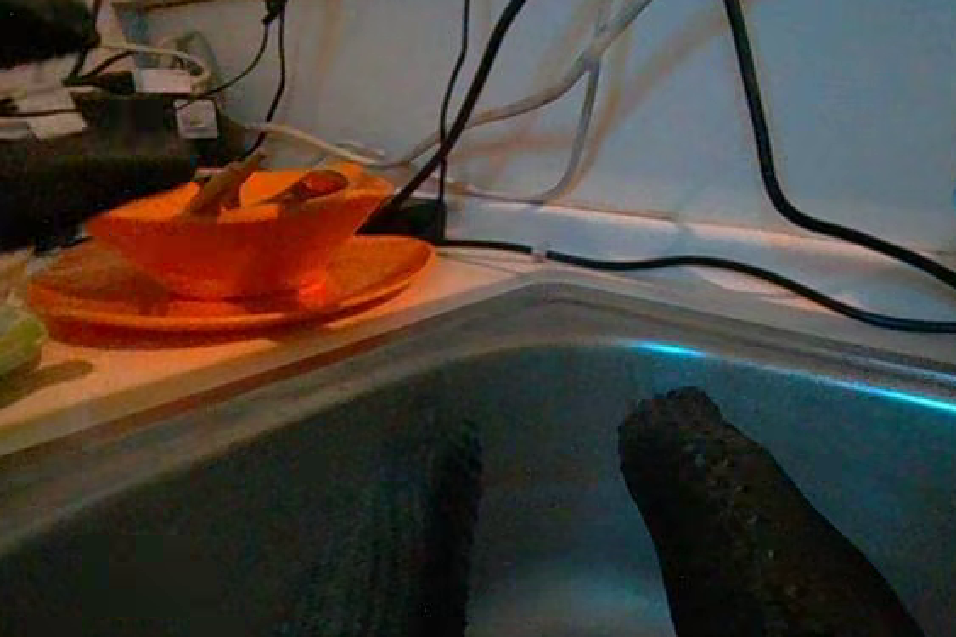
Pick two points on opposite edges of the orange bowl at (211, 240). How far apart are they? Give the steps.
Physical span ≈ 12.7 cm
Endpoints: (122, 255), (367, 216)
Span in pixels = √((367 − 122)² + (255 − 216)²) = 248 px
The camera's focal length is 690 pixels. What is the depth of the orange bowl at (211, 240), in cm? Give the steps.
Depth = focal length × physical span ÷ span in pixels = 690 × 12.7 ÷ 248 = 35.3 cm
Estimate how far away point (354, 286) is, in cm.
38.8
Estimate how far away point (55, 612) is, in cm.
20.9
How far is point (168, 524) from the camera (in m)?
0.238
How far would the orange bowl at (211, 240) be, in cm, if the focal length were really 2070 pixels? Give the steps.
Depth = focal length × physical span ÷ span in pixels = 2070 × 12.7 ÷ 248 = 106.0 cm
